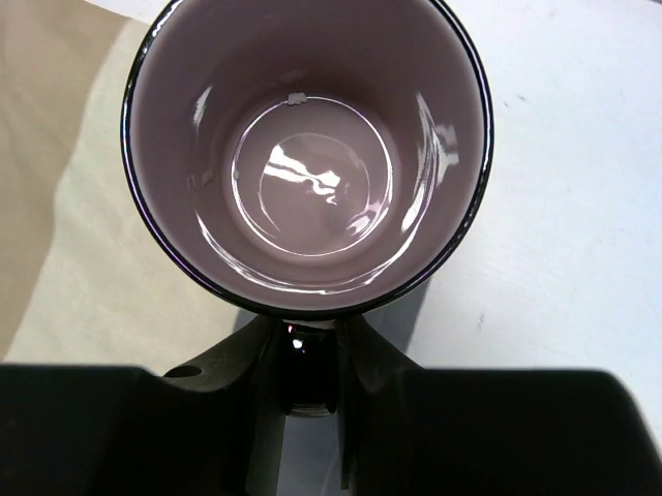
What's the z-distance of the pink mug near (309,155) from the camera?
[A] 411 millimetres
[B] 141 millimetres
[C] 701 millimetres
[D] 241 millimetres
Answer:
B
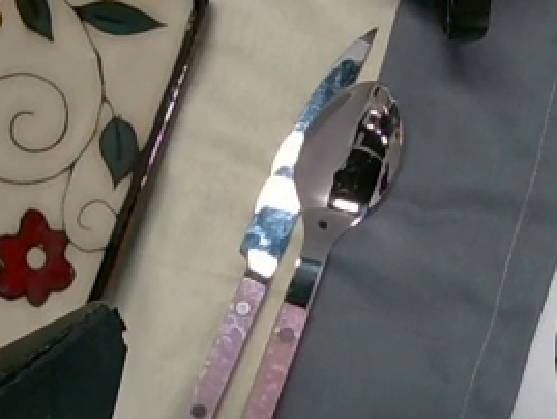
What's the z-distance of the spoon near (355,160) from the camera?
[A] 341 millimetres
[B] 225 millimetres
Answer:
A
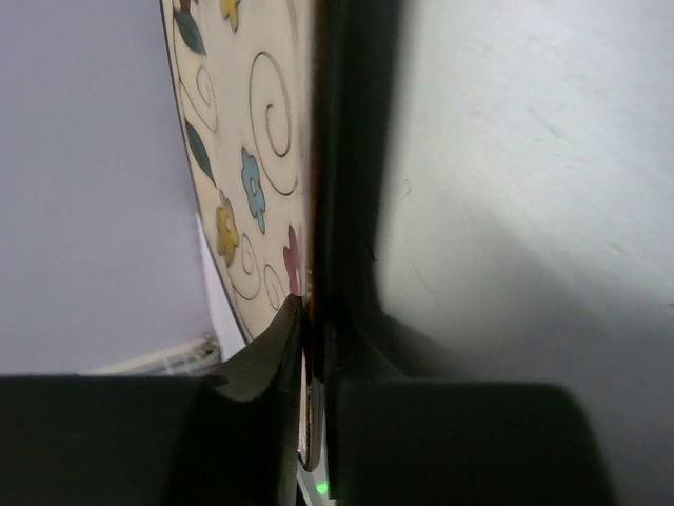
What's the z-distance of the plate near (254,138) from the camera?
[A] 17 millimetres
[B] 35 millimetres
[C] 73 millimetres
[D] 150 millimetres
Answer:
D
